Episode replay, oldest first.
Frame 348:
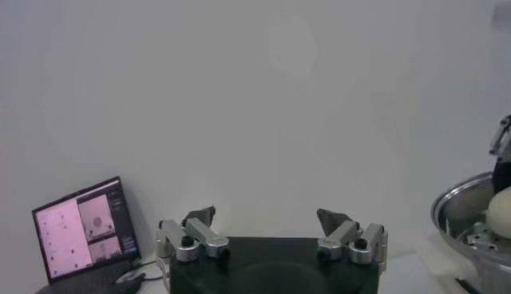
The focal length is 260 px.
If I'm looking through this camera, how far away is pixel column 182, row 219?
It's 80cm away.

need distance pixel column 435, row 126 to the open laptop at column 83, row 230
I get 105cm.

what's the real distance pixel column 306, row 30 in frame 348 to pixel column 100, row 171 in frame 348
Around 76cm, point to point.

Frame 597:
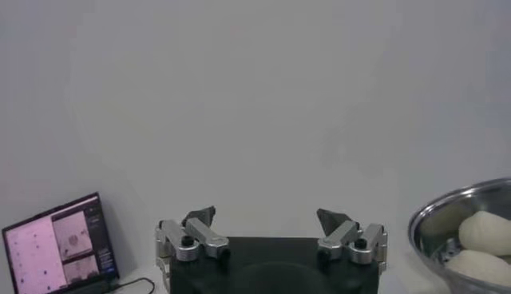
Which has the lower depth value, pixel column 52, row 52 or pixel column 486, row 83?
That's pixel column 486, row 83.

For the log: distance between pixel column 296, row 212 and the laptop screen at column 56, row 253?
Estimated: 74cm.

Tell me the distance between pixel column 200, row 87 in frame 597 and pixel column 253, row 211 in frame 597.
Close to 37cm.

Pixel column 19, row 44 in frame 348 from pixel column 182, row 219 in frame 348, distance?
~82cm

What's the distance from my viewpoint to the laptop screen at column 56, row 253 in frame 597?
Around 80cm.

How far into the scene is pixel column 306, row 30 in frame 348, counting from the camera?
That's 67cm.

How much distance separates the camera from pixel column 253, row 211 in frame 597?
Pixel column 253, row 211 in frame 597 sits about 73cm away.

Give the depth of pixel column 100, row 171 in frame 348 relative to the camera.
86cm from the camera.

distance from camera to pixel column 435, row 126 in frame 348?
Approximately 62cm.

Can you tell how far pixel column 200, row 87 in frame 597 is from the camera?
74cm, roughly.

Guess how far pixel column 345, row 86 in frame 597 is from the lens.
The depth is 66cm.

